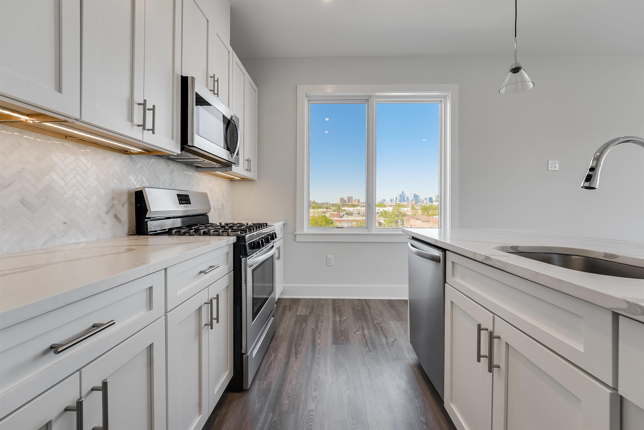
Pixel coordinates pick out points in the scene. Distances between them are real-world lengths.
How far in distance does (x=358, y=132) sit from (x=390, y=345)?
226 centimetres

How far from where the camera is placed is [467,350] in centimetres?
112

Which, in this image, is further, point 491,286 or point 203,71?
point 203,71

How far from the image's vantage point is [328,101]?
325cm

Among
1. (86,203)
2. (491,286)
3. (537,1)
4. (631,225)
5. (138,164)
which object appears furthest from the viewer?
(631,225)

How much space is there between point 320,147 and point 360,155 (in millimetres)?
472

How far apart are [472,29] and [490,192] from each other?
5.38 ft

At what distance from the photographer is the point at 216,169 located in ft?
7.58

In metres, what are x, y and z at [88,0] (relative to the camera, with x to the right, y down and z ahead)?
(-0.79, -0.72, 0.94)

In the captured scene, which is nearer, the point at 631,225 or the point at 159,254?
the point at 159,254

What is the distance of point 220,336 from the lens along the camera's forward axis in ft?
4.53

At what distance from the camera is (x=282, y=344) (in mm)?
2061

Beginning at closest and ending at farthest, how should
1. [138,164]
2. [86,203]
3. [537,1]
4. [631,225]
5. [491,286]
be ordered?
1. [491,286]
2. [86,203]
3. [138,164]
4. [537,1]
5. [631,225]

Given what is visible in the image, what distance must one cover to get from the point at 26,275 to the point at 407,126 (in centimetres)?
333

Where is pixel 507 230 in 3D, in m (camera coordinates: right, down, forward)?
(1.22, 0.10, 1.84)

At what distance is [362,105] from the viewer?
326 centimetres

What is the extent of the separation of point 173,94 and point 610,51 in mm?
4326

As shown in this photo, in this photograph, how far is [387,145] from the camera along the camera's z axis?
3270 millimetres

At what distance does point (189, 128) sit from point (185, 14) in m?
0.64

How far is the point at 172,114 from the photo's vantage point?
1.49m

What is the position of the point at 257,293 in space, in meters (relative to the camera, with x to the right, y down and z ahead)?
(-0.40, 0.49, 1.75)

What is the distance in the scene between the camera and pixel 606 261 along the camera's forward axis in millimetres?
990

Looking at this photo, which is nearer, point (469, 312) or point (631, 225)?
point (469, 312)
